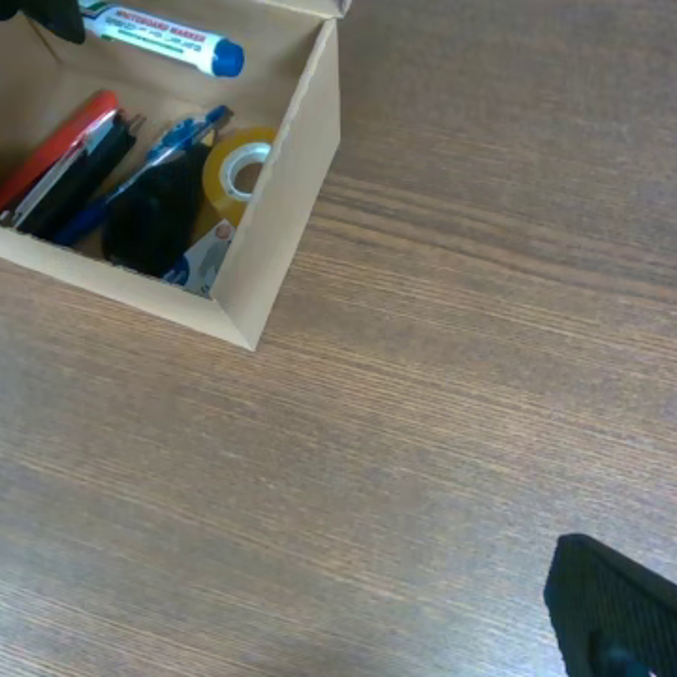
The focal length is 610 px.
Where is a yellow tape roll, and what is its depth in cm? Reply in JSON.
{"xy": [241, 151], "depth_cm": 34.1}
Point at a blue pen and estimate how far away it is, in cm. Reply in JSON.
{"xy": [192, 130], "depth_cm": 35.7}
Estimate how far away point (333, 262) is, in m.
0.34
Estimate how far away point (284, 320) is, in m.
0.34
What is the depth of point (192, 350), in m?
0.34
